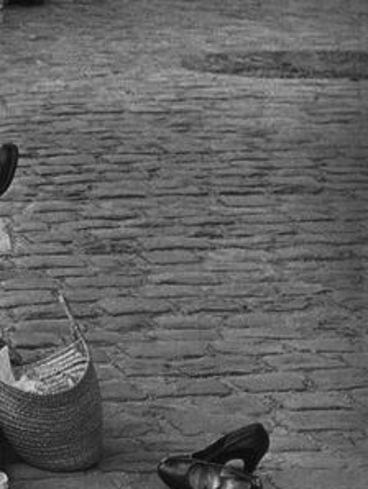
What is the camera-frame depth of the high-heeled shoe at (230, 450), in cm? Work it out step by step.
Opposite edges: (197, 461), (263, 424)
Real size across the view: about 18.1 cm
Size in the image = sqrt((263 - 197)^2 + (461 - 424)^2) = 76 px
Focal length: about 2070 px
Depth = focal length * real size / size in the image = 2070 * 18.1 / 76 = 493.0 cm
